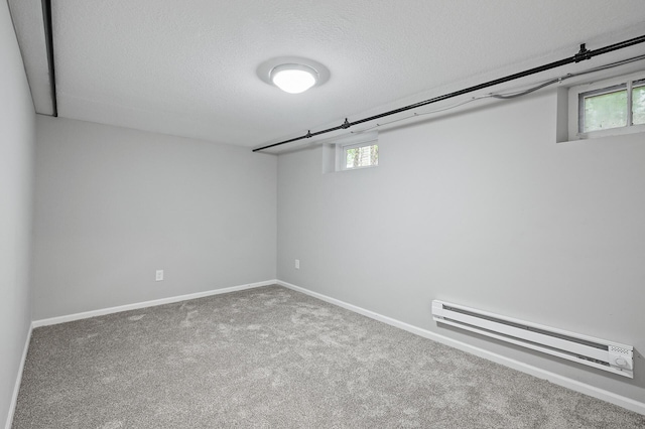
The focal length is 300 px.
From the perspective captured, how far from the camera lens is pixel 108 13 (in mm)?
1511

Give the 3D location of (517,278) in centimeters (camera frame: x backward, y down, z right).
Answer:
(-243, 51, 156)

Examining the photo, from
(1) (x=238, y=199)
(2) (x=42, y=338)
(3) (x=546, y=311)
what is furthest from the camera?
(1) (x=238, y=199)

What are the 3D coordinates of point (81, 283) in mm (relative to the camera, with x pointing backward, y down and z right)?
(-3414, 776, -2711)

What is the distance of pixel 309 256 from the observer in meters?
4.45

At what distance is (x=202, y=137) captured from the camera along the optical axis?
4.14m

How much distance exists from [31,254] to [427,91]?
13.0 ft

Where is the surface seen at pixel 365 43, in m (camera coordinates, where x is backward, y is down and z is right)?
(-1.75, -0.98, 0.25)

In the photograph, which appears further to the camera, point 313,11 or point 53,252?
point 53,252

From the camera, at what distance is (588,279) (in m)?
2.10

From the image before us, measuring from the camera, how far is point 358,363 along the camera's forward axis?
2.47 m

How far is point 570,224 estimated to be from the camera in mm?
2168

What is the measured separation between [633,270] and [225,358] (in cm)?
298

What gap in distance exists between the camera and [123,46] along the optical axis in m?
1.82

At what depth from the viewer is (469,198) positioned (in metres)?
2.71

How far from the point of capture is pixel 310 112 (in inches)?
118

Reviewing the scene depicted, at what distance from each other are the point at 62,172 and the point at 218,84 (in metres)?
2.30

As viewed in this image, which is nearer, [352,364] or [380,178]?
[352,364]

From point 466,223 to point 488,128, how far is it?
2.73 ft

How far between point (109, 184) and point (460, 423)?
4.10 meters

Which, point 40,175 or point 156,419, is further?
point 40,175

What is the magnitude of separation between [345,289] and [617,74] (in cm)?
315

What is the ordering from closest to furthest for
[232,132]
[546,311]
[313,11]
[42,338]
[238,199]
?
[313,11]
[546,311]
[42,338]
[232,132]
[238,199]
